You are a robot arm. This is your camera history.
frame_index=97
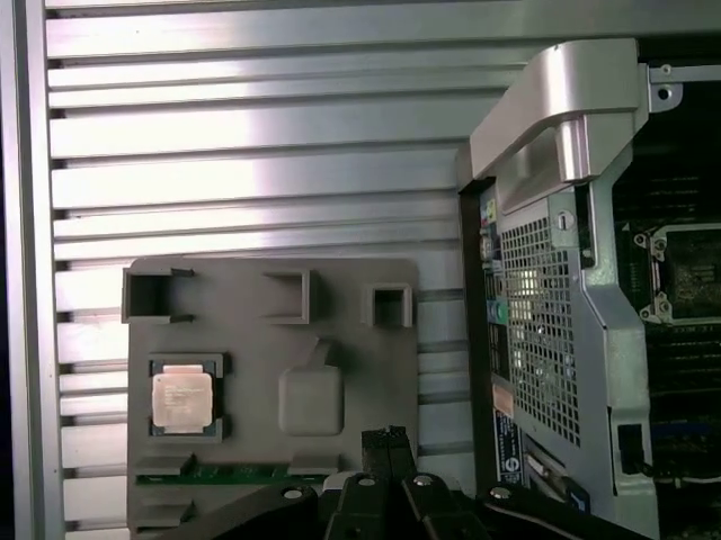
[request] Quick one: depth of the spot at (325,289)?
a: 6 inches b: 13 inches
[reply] b: 13 inches
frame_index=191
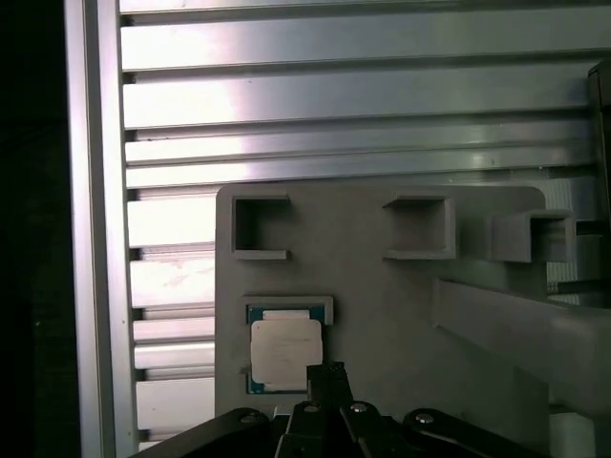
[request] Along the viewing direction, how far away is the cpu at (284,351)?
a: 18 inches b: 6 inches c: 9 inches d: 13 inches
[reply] c: 9 inches
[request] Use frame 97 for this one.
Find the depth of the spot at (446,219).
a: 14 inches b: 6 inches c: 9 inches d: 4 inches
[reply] a: 14 inches
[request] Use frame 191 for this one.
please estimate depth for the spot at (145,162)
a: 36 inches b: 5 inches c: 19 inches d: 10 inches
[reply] d: 10 inches
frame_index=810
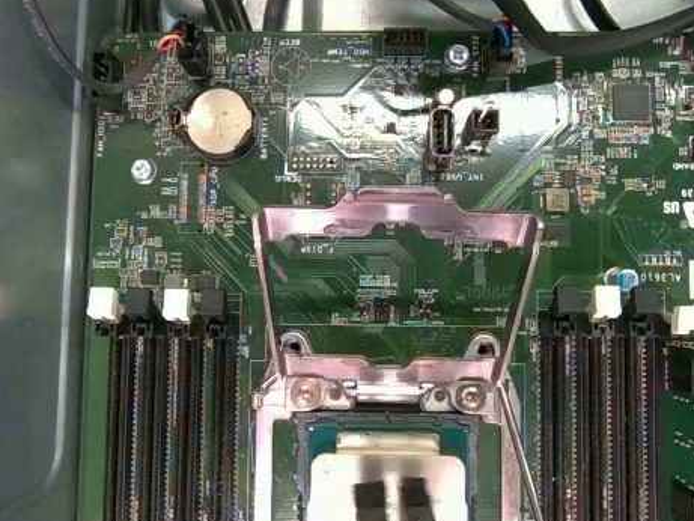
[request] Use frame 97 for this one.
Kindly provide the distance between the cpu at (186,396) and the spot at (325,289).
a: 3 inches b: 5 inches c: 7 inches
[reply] b: 5 inches
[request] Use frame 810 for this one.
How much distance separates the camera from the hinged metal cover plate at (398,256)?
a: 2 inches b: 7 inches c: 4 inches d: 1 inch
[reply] b: 7 inches
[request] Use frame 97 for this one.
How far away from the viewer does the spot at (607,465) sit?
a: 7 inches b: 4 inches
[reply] a: 7 inches
